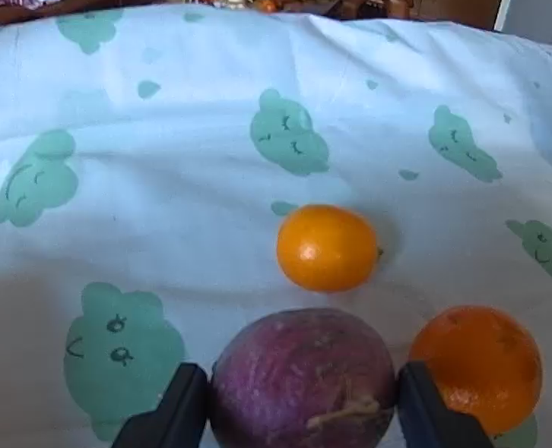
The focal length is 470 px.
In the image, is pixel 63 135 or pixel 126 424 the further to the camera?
pixel 63 135

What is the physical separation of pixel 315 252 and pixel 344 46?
0.614 feet

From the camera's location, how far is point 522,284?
19.8 centimetres

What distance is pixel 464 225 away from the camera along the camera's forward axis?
229 millimetres

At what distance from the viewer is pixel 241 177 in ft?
0.793

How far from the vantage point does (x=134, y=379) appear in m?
0.146

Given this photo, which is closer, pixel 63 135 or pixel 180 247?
pixel 180 247

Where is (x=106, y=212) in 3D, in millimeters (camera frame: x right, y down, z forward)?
(-80, -6, 211)

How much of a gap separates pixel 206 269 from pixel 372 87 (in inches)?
6.88

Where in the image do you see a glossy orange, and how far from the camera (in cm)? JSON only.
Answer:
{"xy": [479, 372], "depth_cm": 12.6}

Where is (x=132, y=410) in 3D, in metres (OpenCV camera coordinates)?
(-0.047, 0.059, 0.137)

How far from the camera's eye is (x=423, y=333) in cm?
14.5

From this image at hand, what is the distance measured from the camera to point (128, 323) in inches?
6.47

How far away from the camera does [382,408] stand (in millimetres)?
100

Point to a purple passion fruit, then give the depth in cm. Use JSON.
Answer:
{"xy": [305, 397], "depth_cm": 9.5}

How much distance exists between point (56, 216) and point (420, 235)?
0.177 meters

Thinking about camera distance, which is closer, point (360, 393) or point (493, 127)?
point (360, 393)

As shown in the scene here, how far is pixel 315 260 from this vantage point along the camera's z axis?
17.3 centimetres

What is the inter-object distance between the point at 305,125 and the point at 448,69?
0.122 meters
